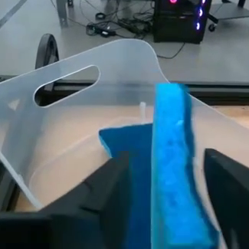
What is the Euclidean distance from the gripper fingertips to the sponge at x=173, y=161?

Measured from the fingertips, the sponge at x=173, y=161 is 0.8 centimeters away.

